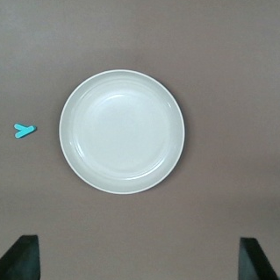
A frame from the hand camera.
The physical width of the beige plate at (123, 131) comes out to 0.199 meters.
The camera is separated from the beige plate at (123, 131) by 0.553 meters.
